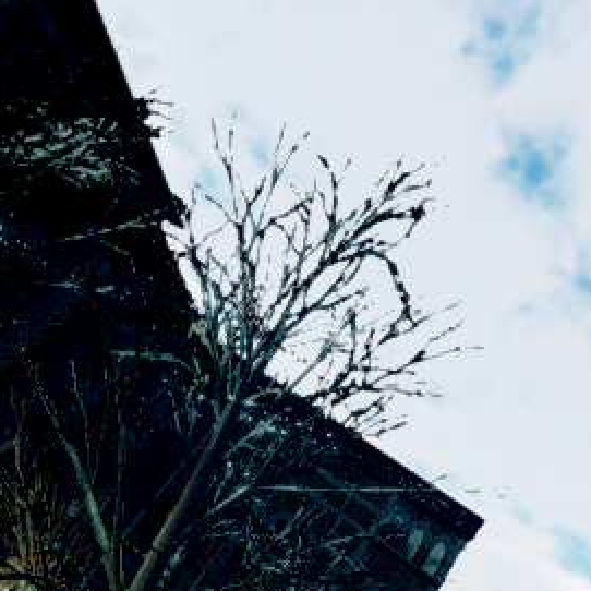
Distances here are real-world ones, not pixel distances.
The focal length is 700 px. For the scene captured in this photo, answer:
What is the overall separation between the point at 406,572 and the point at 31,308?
61.1ft

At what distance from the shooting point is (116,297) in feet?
44.0

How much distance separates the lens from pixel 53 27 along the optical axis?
18739 mm

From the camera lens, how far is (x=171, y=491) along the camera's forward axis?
2718 centimetres

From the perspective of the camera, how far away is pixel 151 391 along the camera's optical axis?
1578 cm

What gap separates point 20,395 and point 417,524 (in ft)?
59.9

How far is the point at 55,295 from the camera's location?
526 inches

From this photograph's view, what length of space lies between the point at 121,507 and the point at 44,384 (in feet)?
20.7

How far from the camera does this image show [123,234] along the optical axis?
1400 cm

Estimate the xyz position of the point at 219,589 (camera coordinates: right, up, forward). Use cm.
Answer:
(-66, -298, 772)

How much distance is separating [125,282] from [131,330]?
2531 mm

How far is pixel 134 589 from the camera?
23.4 ft

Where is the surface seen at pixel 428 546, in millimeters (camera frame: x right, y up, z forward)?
(5214, -9386, 26483)

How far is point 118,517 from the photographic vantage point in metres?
6.97

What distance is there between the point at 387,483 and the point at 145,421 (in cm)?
1211

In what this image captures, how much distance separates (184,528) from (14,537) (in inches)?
347

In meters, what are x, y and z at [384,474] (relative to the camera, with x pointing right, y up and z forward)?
(3.76, -6.99, 27.88)

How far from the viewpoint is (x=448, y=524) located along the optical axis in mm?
26709
